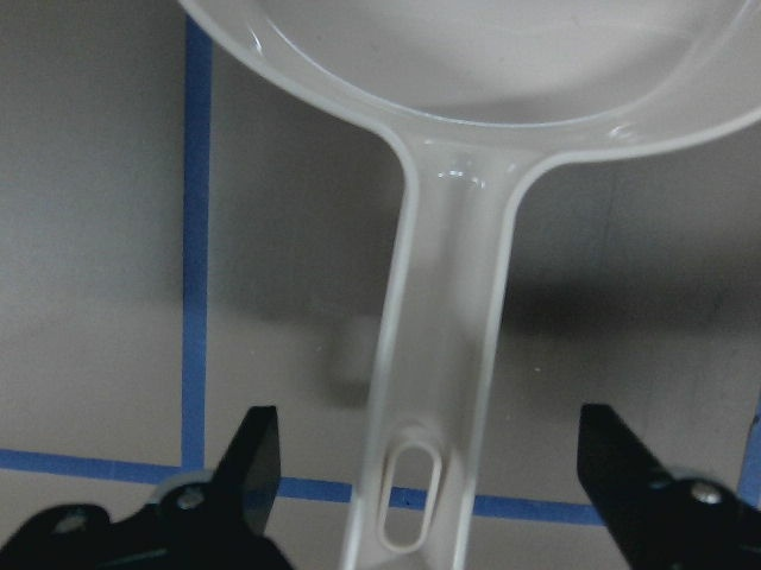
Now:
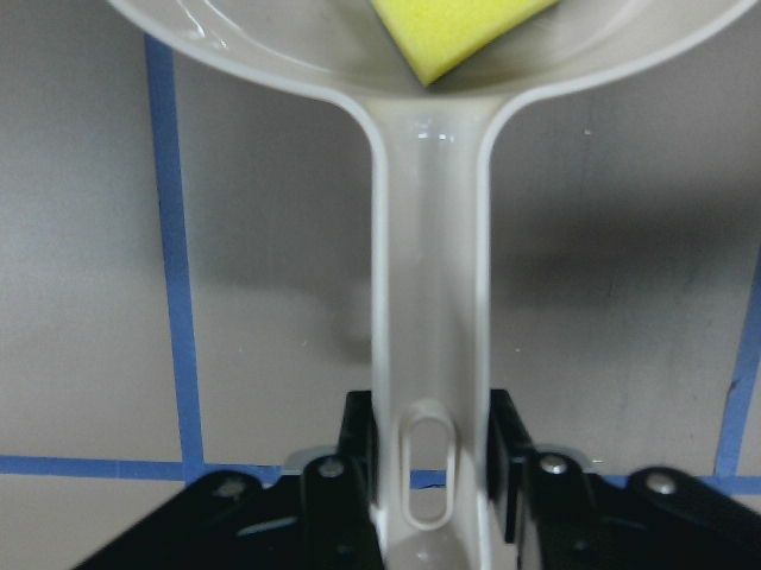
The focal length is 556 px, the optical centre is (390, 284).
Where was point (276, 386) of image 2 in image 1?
[286, 393]
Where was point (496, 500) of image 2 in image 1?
on the gripper
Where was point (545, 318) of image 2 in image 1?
[566, 338]
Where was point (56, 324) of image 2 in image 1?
[66, 315]
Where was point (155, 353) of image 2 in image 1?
[164, 351]
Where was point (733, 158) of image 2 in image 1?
out of view
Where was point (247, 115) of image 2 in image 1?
[281, 115]
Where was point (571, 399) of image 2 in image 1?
hidden
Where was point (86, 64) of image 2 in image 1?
[125, 55]
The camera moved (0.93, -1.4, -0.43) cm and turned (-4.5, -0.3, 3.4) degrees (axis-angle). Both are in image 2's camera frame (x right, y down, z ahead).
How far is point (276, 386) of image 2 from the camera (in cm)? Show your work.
Same point in image 1: (286, 393)
Lens distortion: small
Corrected for the turn = (286, 393) rotated by (4.5, 0.3, -3.4) degrees = (296, 354)
Disparity in y = 354 − 386 = -32 px
Pixels from centre = 354 − 284 = 70 px
Depth = (focal length × move down − pixels from centre × move ahead) ÷ disparity = (556 × (-1.4) − 70 × (-0.43)) ÷ (-32) = (-778.4 − (-30.1)) ÷ (-32) = -748.3 ÷ (-32) = 23.4 cm
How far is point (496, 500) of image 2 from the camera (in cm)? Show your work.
Same point in image 1: it moves with the camera, so can't triangulate
Depth by eye ≈ 13.1 cm
